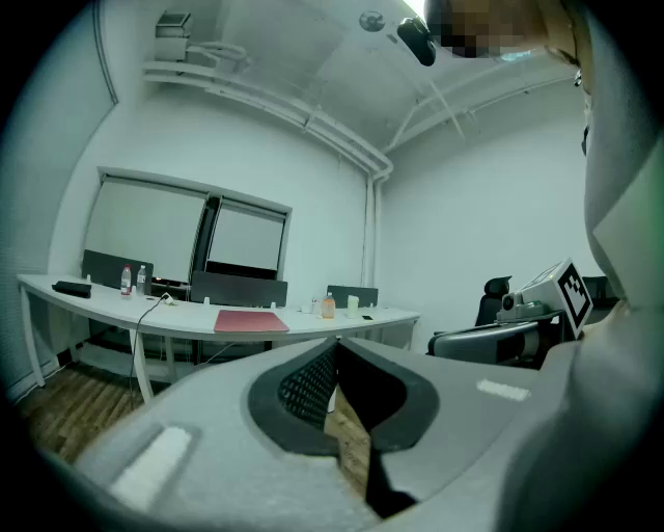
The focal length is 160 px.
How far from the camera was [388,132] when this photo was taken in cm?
199.0

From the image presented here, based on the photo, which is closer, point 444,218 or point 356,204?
point 444,218

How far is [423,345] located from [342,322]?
1132 mm

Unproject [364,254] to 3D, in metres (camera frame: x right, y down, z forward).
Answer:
(0.426, -0.122, 2.089)

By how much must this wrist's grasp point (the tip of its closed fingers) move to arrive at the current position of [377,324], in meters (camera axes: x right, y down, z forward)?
(0.339, 0.434, 1.055)

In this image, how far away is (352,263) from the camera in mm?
1974

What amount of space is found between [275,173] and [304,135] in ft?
2.566

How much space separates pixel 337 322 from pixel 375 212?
1.779 m

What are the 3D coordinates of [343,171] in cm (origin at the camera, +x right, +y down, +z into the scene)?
(15.0, -127.7, 201.0)

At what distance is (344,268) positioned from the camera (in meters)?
1.896

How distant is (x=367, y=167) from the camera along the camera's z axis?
2.136 meters

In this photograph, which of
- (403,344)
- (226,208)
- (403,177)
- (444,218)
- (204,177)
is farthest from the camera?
(403,177)

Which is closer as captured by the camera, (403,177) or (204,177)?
(204,177)

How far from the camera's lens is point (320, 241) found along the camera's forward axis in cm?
171.0

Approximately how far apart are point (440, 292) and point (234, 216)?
7.344 feet

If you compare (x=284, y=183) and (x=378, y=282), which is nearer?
(x=284, y=183)

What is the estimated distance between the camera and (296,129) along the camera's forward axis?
5.286ft

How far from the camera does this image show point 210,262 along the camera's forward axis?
4.010 feet

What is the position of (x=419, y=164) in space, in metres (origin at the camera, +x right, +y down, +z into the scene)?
(1.186, -1.351, 1.781)

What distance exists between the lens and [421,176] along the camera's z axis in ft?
5.761

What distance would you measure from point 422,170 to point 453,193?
588 mm

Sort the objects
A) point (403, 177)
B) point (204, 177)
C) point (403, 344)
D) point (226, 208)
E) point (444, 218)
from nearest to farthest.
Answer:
point (204, 177), point (226, 208), point (444, 218), point (403, 344), point (403, 177)

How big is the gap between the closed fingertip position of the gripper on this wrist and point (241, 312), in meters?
1.147

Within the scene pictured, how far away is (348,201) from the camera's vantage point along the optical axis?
2012 millimetres

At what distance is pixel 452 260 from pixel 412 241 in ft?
1.802

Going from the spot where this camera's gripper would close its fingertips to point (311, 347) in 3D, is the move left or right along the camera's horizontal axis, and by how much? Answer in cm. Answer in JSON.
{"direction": "left", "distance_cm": 2.2}

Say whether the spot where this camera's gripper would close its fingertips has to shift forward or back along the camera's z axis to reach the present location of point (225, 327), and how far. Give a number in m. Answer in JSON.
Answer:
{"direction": "forward", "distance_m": 0.541}
